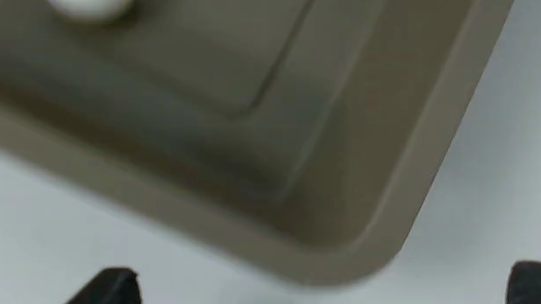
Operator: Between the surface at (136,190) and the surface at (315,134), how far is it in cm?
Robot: roughly 12.4 centimetres
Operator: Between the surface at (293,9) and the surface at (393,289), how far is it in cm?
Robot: roughly 13.9 centimetres
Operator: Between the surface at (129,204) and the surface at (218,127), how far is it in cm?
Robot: roughly 10.4 centimetres
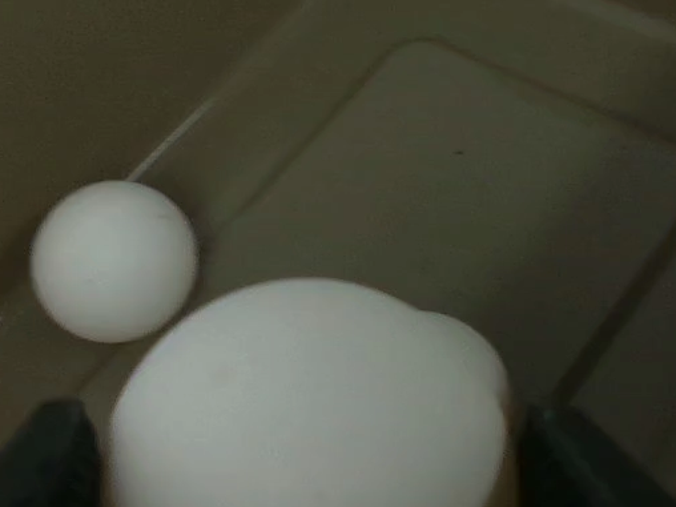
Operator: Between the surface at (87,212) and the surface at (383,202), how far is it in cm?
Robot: roughly 8.3 centimetres
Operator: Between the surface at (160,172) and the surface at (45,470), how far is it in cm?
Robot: roughly 23.5 centimetres
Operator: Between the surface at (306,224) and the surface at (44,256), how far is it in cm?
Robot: roughly 7.4 centimetres
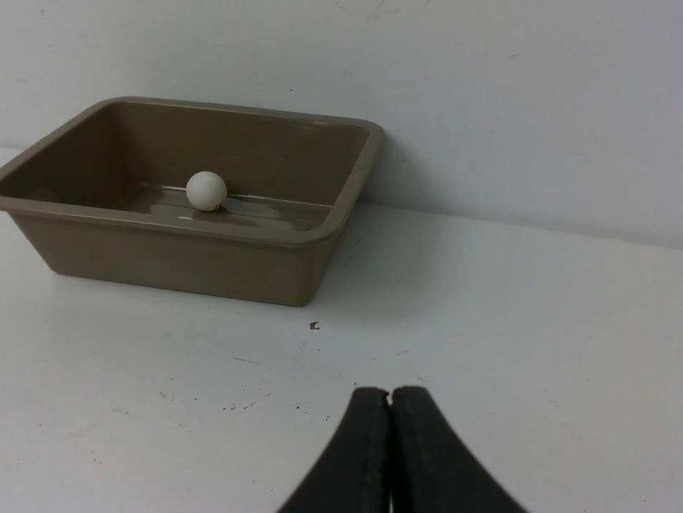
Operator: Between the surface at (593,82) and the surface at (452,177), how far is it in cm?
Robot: roughly 15.9 centimetres
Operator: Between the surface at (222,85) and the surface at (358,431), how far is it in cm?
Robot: roughly 62.4 centimetres
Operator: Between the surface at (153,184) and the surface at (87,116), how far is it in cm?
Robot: roughly 10.0 centimetres
